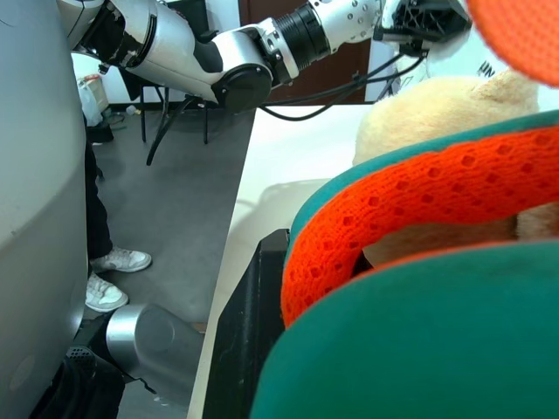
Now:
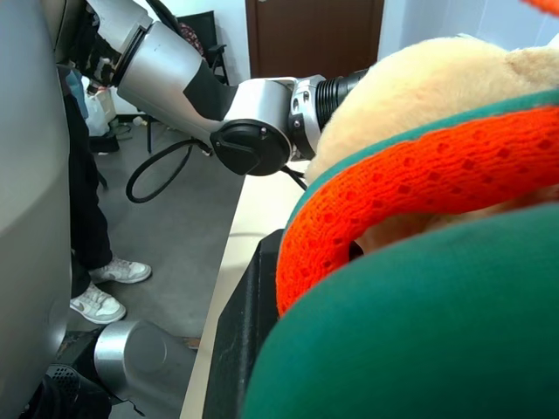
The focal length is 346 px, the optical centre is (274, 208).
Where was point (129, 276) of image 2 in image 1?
[130, 264]
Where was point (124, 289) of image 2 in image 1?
[125, 278]
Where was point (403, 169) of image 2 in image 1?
moved
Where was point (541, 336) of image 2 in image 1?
on the gripper
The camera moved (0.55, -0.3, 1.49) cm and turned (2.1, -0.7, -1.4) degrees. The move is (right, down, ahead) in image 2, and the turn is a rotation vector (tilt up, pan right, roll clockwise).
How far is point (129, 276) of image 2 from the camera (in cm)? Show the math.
Match in image 1: (130, 264)
Lens distortion: small
Without the rotation = (130, 264) rotated by (-2.1, 0.7, 1.4) degrees = (133, 273)
Disparity in x = 133 - 129 = 4 px, too small to triangulate
Estimated depth: about 117.4 cm
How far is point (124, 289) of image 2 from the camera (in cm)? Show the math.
Match in image 1: (125, 278)
Lens distortion: small
Without the rotation = (125, 278) rotated by (-2.1, 0.7, 1.4) degrees = (127, 287)
Disparity in x = 127 - 124 = 3 px, too small to triangulate
Estimated depth: about 117.4 cm
